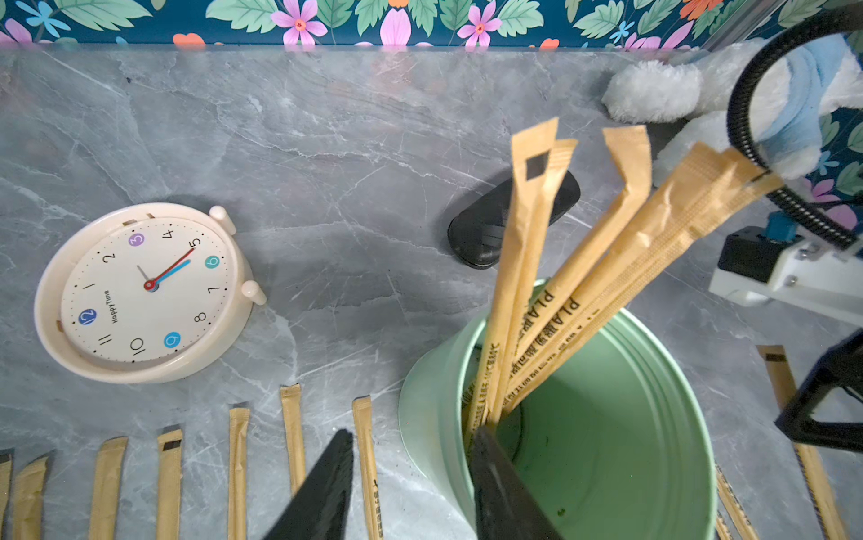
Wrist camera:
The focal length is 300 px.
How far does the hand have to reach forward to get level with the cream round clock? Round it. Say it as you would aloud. thirteen centimetres
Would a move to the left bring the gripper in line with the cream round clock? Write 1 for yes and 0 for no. 1
